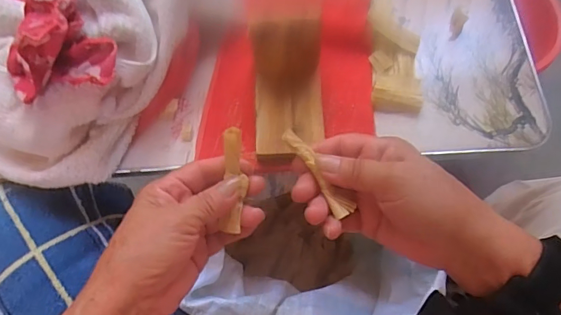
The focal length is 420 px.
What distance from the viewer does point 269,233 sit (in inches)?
25.40

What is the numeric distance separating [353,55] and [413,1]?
0.100m

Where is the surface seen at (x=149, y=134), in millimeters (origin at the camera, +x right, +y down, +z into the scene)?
(-123, -22, 391)

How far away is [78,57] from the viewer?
346 mm

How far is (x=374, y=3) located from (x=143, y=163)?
280 mm

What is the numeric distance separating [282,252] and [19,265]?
36.3 cm

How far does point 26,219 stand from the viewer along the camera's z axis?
1.204 feet

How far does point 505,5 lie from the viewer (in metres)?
0.432

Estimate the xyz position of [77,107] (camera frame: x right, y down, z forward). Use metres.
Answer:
(-0.167, -0.041, 0.343)

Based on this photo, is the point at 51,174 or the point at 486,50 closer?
the point at 51,174

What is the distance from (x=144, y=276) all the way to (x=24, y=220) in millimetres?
184

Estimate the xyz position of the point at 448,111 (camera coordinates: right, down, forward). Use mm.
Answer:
(156, -43, 389)

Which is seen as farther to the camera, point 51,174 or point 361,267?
point 361,267

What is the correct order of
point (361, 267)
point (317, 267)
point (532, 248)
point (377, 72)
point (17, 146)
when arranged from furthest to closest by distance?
point (317, 267) → point (361, 267) → point (377, 72) → point (17, 146) → point (532, 248)

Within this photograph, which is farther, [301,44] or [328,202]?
[301,44]

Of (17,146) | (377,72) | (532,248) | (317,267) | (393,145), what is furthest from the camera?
(317,267)

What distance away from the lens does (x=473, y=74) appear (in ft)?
1.323

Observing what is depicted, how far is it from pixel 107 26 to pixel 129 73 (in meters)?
0.052

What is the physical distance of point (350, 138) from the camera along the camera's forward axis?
304mm

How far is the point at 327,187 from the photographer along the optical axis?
11.51 inches

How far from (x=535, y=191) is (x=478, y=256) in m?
0.279

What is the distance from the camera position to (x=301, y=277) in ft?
2.035

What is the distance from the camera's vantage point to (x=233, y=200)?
29.9 cm
